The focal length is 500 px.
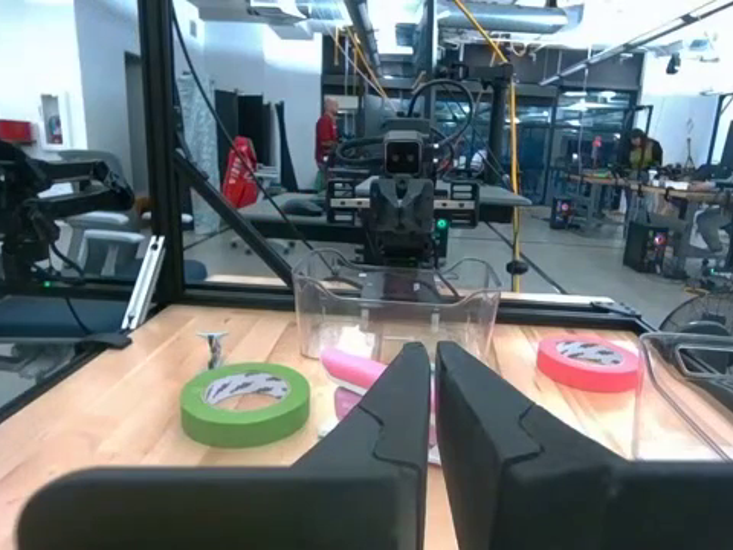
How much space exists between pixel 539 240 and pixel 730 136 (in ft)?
7.26

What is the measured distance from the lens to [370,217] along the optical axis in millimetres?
589

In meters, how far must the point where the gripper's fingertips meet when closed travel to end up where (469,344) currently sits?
0.51

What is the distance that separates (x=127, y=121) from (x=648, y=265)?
5.90 meters

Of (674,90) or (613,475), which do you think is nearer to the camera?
(613,475)

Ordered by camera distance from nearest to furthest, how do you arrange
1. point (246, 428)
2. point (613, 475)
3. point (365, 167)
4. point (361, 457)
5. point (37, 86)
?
point (613, 475) < point (361, 457) < point (246, 428) < point (365, 167) < point (37, 86)

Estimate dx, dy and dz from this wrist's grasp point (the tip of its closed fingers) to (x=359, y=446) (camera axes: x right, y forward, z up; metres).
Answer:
(-0.016, -0.047, -0.002)

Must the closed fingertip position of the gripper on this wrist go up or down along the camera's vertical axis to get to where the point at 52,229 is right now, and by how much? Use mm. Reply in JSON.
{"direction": "up", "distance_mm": 91}

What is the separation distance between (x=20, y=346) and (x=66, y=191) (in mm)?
865

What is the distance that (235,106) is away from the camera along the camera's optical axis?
5.60m

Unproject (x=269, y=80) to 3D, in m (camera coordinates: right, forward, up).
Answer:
(-1.098, 5.681, 2.219)

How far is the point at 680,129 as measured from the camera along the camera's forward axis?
17.405ft

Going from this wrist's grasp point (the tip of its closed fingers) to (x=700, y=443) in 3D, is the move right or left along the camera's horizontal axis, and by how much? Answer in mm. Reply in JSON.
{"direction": "right", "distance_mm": 307}

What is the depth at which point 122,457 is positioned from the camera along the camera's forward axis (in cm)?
41.0

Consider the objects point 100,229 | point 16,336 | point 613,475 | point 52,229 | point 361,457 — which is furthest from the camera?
point 100,229

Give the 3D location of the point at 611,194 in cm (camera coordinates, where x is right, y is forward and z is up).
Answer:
(300.9, 592.5, 98.3)

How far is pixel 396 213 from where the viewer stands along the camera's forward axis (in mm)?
540

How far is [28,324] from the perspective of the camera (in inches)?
55.73

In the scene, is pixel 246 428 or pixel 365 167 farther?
pixel 365 167

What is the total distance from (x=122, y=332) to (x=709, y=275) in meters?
5.12

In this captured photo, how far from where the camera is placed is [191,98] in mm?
5054

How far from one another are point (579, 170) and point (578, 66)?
114.9cm

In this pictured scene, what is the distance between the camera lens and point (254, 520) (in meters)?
0.04

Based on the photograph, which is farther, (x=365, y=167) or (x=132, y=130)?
(x=132, y=130)

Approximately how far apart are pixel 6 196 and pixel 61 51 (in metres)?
5.47

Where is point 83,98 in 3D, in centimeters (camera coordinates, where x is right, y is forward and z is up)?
(-295.9, 526.8, 184.7)

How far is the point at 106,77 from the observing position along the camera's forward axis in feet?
17.92
